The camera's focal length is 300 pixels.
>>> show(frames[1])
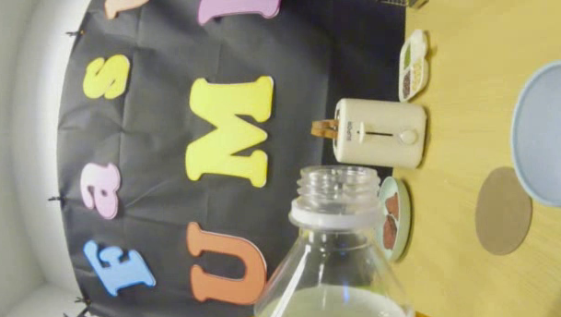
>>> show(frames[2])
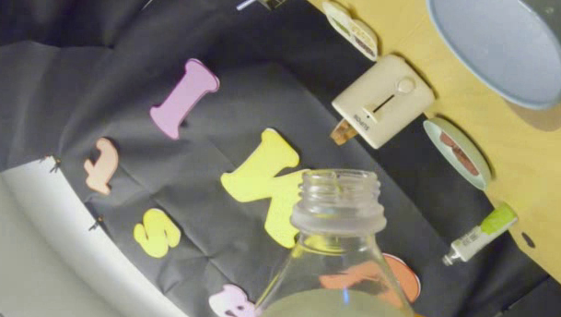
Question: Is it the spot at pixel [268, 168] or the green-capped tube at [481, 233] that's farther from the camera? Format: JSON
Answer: {"answer": "spot at pixel [268, 168]"}

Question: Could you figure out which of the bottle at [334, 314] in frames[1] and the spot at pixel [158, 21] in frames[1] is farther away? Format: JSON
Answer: {"answer": "spot at pixel [158, 21] in frames[1]"}

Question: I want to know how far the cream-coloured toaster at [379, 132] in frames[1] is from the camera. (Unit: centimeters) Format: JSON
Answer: {"answer_cm": 48.1}

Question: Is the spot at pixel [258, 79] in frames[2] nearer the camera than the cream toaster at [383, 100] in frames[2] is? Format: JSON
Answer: {"answer": false}

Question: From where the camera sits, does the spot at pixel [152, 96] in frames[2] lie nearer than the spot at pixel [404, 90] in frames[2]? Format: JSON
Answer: {"answer": false}

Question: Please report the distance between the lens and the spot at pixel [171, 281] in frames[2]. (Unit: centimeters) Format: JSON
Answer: {"answer_cm": 116.0}

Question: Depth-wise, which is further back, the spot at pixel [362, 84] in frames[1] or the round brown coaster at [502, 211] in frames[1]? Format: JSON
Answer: {"answer": "spot at pixel [362, 84] in frames[1]"}

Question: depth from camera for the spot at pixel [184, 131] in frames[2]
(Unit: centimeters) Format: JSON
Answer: {"answer_cm": 98.3}

